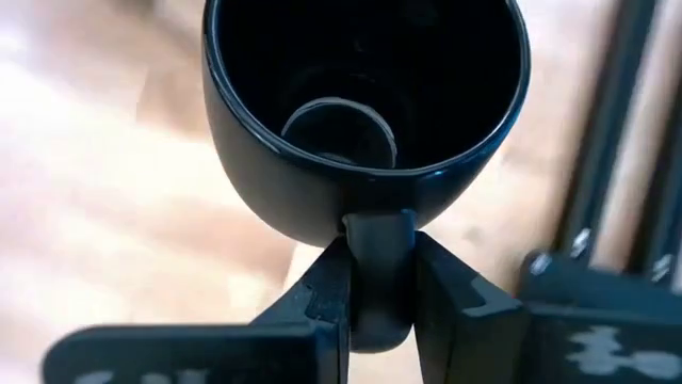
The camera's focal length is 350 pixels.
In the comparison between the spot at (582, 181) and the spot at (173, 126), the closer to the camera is the spot at (582, 181).
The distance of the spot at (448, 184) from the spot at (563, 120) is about 23.9 centimeters.
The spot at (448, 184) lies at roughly 9.1 centimeters from the camera.
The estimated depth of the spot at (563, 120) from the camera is 27.1 centimeters.
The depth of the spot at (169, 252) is 29.3 centimeters.
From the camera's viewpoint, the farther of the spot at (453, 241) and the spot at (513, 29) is the spot at (453, 241).
